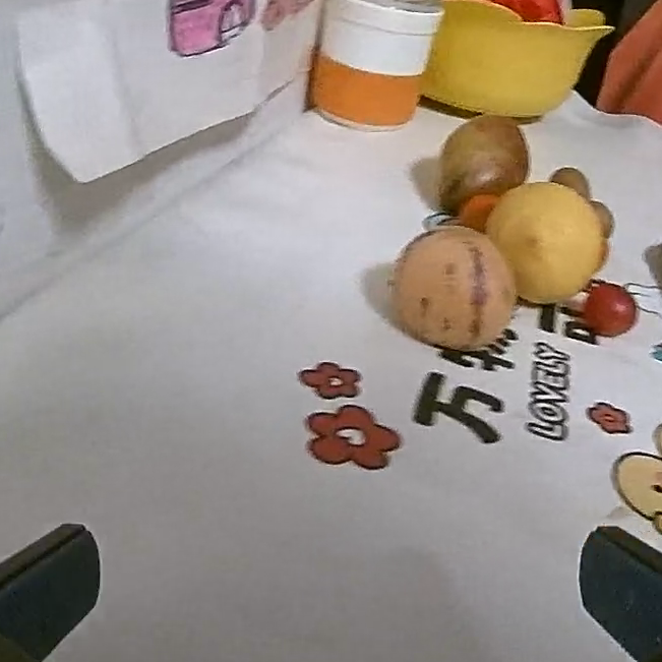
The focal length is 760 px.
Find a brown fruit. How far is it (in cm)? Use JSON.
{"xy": [486, 159], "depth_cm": 40.7}
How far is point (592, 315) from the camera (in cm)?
33.2
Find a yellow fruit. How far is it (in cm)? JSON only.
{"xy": [544, 242], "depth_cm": 31.5}
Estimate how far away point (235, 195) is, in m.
0.390
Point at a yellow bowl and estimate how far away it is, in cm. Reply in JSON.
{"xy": [501, 67], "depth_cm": 55.0}
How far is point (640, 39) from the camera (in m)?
0.875
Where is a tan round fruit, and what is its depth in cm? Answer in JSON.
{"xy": [456, 288], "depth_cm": 28.2}
